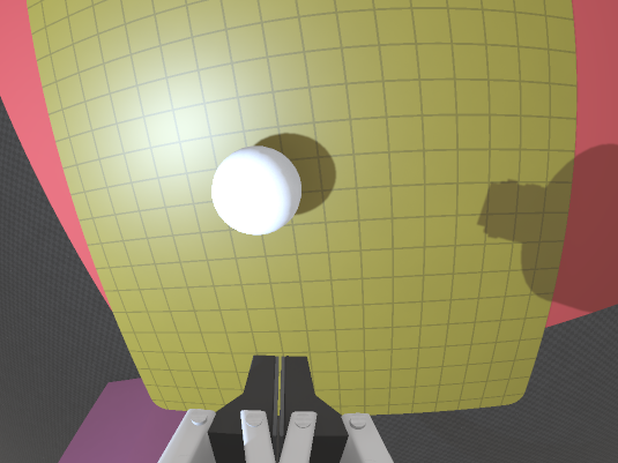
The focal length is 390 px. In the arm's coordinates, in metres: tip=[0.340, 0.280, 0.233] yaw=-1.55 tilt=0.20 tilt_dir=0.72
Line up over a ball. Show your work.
Ball: pixel (257, 189)
Spot straight below the gripper: (314, 206)
Error right in the picture ≈ -0.030 m
Error up in the picture ≈ 0.028 m
Picture right, in the arm's axes = (cos(yaw), sin(yaw)) = (cos(-1.55), sin(-1.55)) = (0.021, -1.000)
Picture up, in the arm's axes = (-sin(yaw), cos(yaw)) = (1.000, 0.021)
Move = error right × picture right + error up × picture up = -0.030 × (0.021, -1.000) + 0.028 × (1.000, 0.021) = (0.027, 0.031) m
Target = tip + move = (0.340, 0.280) + (0.027, 0.031) = (0.367, 0.311) m
Distance to move = √(0.027² + 0.031²) = 0.041 m
Lined up to begin with (within 0.02 m)? 0.041 ≥ 0.02, so no
